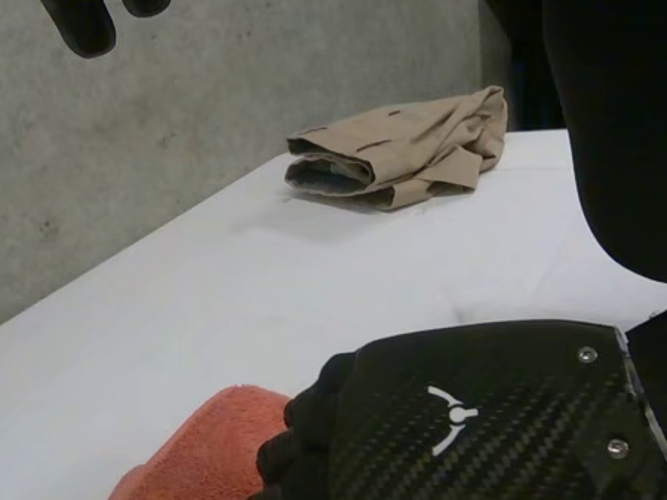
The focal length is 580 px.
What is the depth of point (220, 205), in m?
0.83
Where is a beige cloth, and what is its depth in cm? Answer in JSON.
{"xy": [392, 156], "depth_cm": 62.2}
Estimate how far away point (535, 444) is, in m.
0.15
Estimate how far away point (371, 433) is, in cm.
17.4
